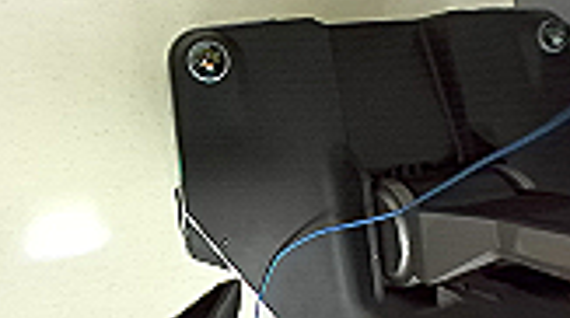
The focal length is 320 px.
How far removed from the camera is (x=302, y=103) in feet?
1.413

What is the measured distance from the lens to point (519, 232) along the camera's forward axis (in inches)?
9.32

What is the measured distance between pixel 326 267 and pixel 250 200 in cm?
12.6

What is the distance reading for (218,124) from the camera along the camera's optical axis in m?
0.413

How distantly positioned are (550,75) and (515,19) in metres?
0.104

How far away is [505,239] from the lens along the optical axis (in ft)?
0.815

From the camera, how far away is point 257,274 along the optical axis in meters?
0.390

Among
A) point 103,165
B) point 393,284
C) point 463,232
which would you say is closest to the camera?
point 463,232

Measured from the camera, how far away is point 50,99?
2.115 ft

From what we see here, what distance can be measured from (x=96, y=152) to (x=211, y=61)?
400 mm

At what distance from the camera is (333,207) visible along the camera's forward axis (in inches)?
15.98

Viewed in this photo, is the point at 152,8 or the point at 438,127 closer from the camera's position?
the point at 438,127

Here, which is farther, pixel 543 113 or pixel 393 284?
pixel 543 113

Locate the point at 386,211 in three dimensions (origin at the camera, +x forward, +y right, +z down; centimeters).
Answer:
(36.2, 11.5, 6.0)

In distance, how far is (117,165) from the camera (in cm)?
66.1

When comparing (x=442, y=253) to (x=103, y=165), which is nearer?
(x=442, y=253)

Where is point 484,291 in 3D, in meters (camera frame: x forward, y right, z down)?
(0.274, 0.171, 0.114)

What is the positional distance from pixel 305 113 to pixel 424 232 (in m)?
0.206

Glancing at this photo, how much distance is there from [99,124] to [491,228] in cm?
69.3

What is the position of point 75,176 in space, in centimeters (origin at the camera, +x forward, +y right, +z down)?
(64.8, -43.0, 3.6)

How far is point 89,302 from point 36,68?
1.599 ft

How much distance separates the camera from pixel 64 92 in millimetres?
649

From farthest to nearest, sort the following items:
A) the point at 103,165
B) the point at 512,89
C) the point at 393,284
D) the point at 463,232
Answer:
the point at 103,165 → the point at 512,89 → the point at 393,284 → the point at 463,232
